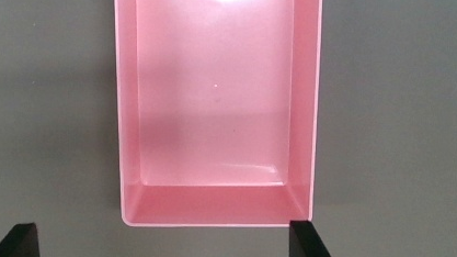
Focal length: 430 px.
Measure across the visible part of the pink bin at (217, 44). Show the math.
Physical span ≈ 24.5 cm
Edge pixels: (118, 96), (317, 96)
Span in the image = 317 - 118 = 199 px
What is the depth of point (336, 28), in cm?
58.8
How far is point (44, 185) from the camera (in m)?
0.638
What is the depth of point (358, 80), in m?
0.601
